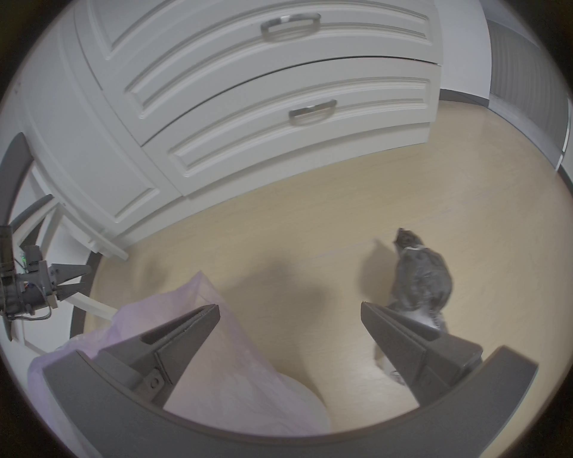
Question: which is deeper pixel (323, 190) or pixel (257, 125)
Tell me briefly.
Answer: Pixel (323, 190).

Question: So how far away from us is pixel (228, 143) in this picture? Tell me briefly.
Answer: It's 31.4 cm away.

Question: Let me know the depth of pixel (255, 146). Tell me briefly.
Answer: Roughly 33.3 cm from the viewpoint.

